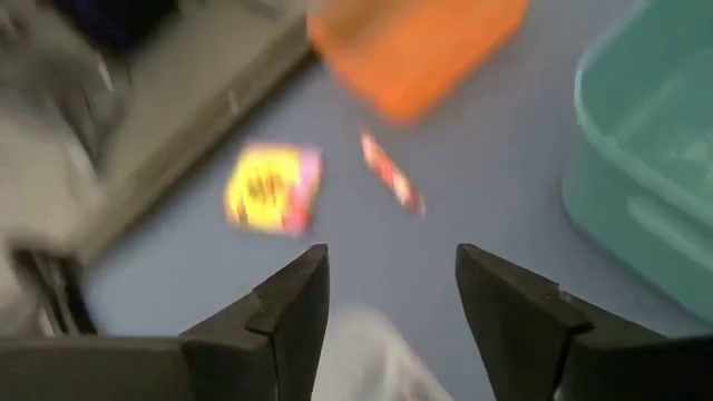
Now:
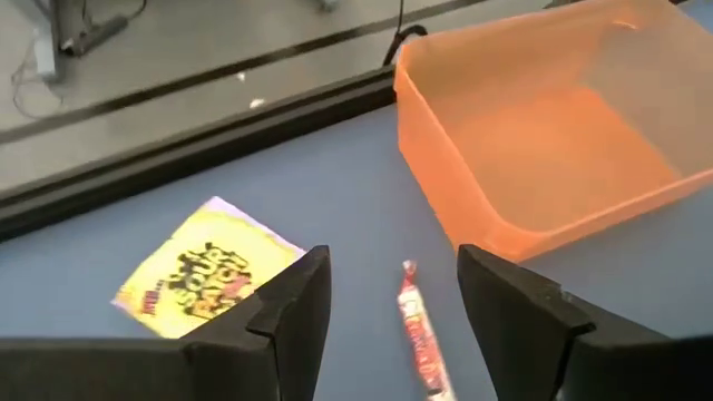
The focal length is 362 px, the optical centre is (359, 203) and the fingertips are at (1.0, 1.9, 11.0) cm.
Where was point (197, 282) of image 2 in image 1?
[263, 189]
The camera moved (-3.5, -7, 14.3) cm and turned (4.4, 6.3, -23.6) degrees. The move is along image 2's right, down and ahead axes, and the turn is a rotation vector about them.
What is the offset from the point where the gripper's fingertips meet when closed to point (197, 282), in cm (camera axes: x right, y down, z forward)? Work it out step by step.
Same point in image 1: (263, 189)
Lens distortion: small
With the camera's turn undone = (263, 189) rotated by (-4.4, -6.3, 23.6) degrees = (229, 169)
Disparity in y = 169 − 282 = -113 px
Pixels from centre = 169 − 203 = -34 px
Depth = (focal length × move down − pixels from centre × move ahead) ÷ disparity = (362 × (-7) − (-34) × 14.3) ÷ (-113) = (-2534 − (-486.2)) ÷ (-113) = -2047.8 ÷ (-113) = 18.1 cm
Right of the camera = (x − centre x) × depth ÷ focal length = (197 − 359) × 18.1 ÷ 362 = -8.1 cm
Down from the camera = (y − centre y) × depth ÷ focal length = (282 − 203) × 18.1 ÷ 362 = 4.0 cm
Offset = (right, down, depth) − fingertips = (-8.1, 4.0, 18.1) − (1.0, 1.9, 11.0) = (-9.1, 2.1, 7.1) cm
Between the fingers? no
